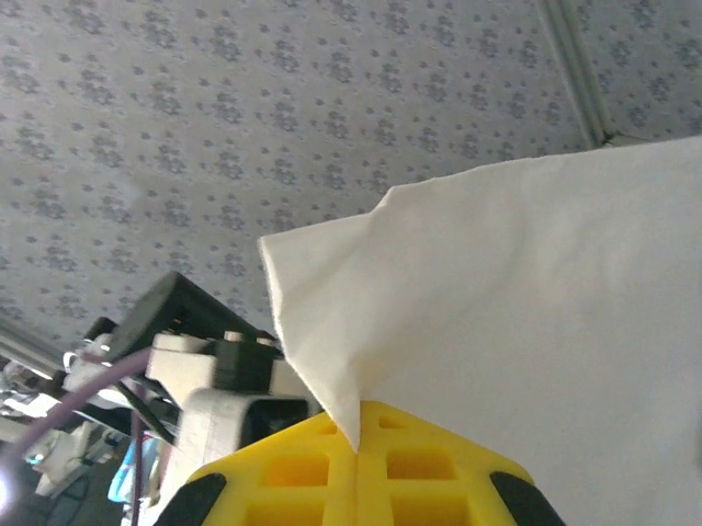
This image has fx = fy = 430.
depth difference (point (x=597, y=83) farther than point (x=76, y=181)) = 6.6 in
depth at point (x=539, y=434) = 5.7 in
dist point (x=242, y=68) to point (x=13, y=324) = 21.3 in
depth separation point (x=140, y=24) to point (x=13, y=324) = 4.3 in
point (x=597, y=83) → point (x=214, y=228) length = 29.1 in
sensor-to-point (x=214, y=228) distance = 28.0 in
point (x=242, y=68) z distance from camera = 24.6 in
